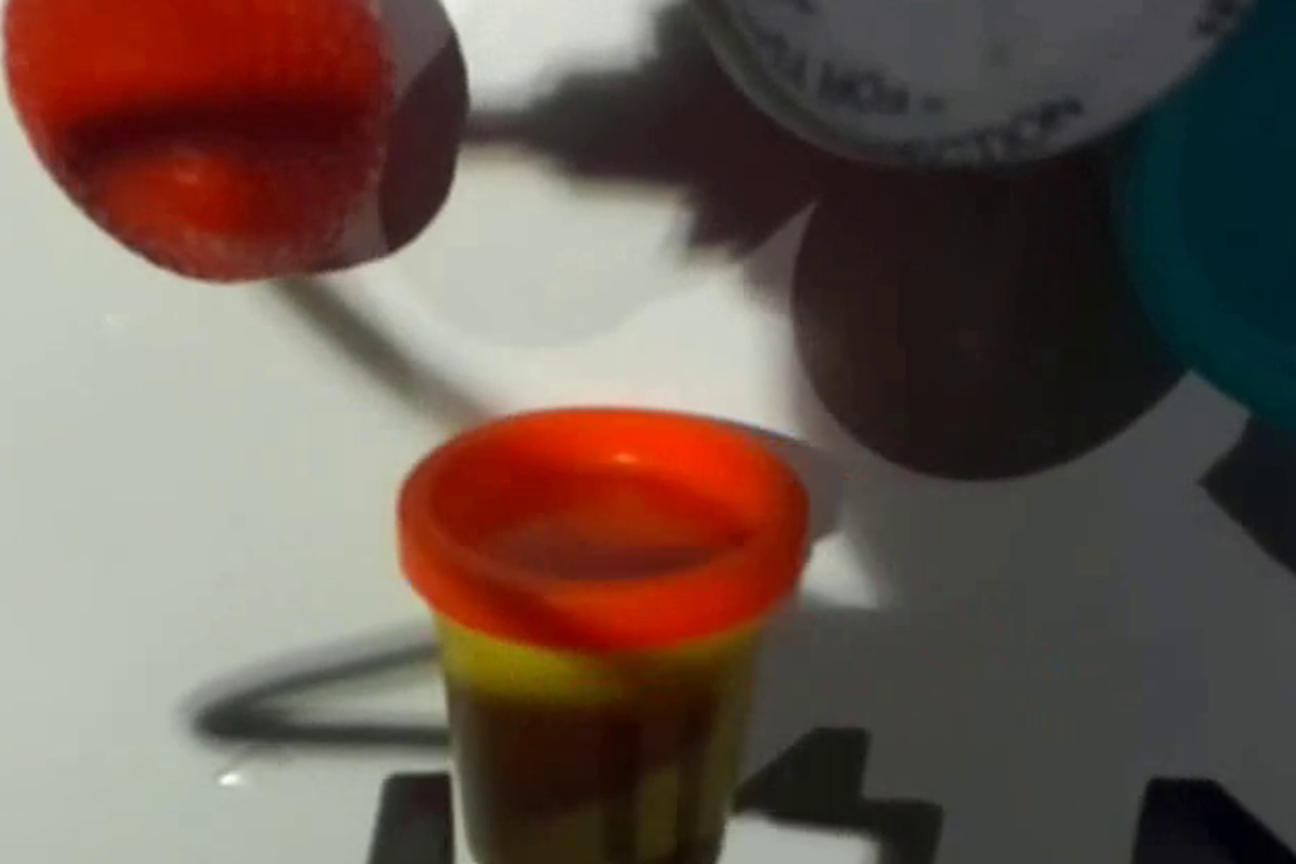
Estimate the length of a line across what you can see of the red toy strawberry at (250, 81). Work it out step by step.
Actual size ≈ 3.9 cm
Edge pixels: (9, 81), (391, 81)
Size in pixels = 391 - 9 = 382 px
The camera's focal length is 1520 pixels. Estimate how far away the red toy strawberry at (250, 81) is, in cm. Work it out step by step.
Depth = focal length · actual size / size in pixels = 1520 · 3.9 / 382 = 15.5 cm
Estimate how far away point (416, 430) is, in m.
0.217
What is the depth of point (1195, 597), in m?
0.213
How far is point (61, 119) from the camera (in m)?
0.157
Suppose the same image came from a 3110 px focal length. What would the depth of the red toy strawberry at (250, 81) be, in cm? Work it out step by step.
Depth = focal length · actual size / size in pixels = 3110 · 3.9 / 382 = 31.8 cm
